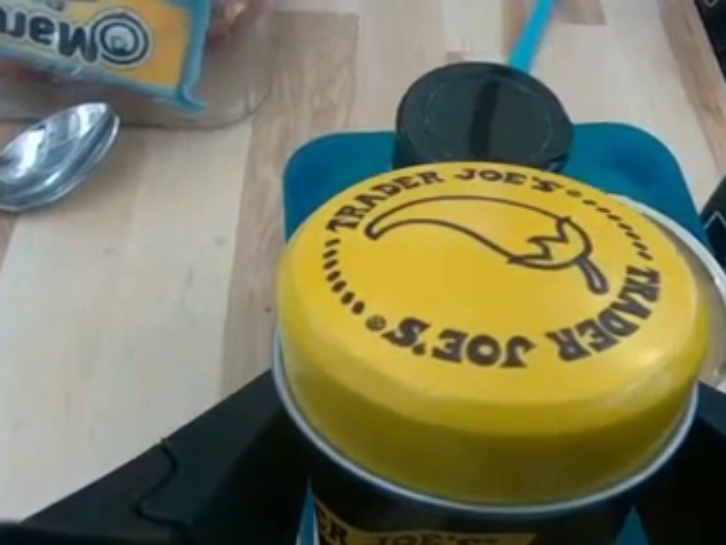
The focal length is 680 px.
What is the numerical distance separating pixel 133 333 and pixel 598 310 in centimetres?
21.8

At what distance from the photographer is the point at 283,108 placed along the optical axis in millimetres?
316

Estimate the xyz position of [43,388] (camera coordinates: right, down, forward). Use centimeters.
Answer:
(-11.1, 4.0, 24.4)

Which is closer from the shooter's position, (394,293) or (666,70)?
(394,293)

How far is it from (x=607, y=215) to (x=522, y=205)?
0.01 m

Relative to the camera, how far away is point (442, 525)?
7.1cm

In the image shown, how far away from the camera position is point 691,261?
0.14 metres

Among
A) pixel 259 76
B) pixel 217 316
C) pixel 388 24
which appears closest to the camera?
pixel 217 316

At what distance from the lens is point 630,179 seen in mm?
221

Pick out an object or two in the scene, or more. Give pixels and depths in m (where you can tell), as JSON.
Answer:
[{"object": "blue tray", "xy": [344, 171]}, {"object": "black lid", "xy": [485, 114], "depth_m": 0.170}, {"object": "yellow lid", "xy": [491, 360], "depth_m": 0.061}]

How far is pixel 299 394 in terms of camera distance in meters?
0.07

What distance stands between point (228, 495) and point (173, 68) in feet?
0.81

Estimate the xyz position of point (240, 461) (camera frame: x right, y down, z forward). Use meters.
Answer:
(-0.013, 0.020, 0.072)

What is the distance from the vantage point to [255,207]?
28.6cm

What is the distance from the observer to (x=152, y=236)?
0.28m

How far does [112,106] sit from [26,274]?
8.0 cm

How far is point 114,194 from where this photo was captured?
0.29 metres

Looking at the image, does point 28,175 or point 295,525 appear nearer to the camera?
point 295,525
